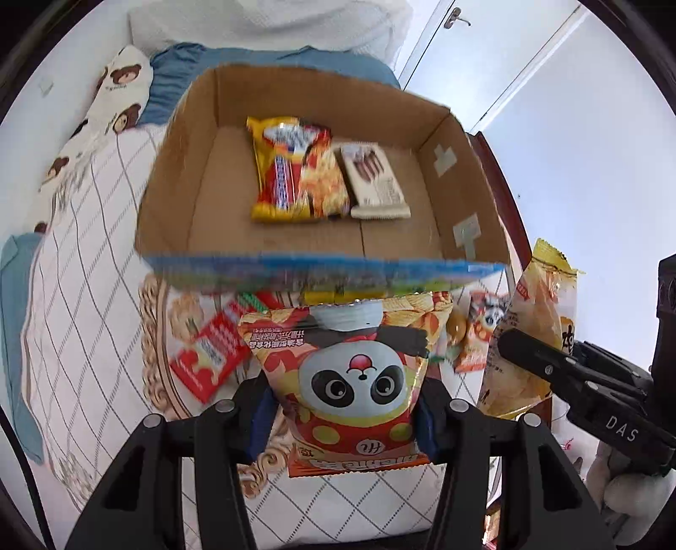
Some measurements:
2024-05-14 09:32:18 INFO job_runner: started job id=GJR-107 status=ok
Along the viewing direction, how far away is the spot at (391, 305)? 99 mm
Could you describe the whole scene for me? A black gripper holds a snack bag with a cartoon panda face in front of an open cardboard box. Two packets are already inside the box, and more colourful packets lie around it on a patterned white cover. A second black gripper on the right is by another packet, and a white door is in the background.
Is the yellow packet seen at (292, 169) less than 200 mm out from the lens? no
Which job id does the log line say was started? The log line says job GJR-107 was started.
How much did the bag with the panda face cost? Can't tell from the photo.
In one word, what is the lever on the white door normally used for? Opening
